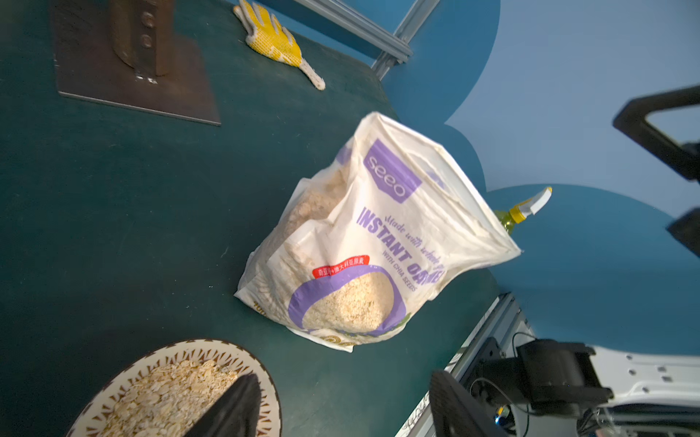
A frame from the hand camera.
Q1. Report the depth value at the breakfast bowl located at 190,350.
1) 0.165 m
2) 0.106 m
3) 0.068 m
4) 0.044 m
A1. 1) 0.165 m

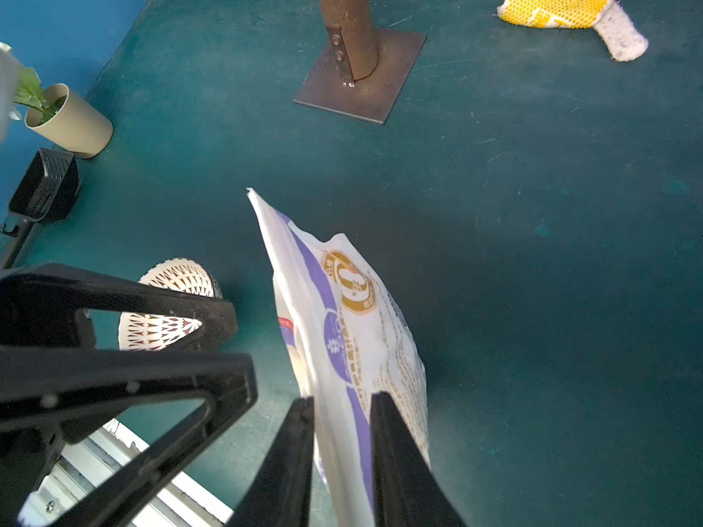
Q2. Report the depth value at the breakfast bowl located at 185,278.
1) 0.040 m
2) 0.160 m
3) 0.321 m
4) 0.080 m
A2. 3) 0.321 m

